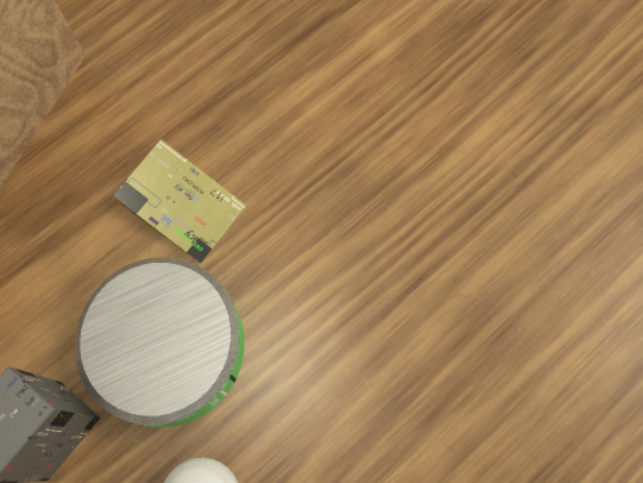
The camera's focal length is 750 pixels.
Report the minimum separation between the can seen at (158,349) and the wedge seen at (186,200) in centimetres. ~0.8 centimeters.
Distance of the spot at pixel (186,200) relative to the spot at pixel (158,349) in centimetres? ~9.3 centimeters.
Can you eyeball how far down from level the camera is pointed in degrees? ~74 degrees.
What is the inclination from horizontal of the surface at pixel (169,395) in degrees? ~0 degrees.
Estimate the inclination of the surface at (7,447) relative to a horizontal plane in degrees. ~0 degrees.
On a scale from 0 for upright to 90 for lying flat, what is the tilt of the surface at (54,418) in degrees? ~1 degree.
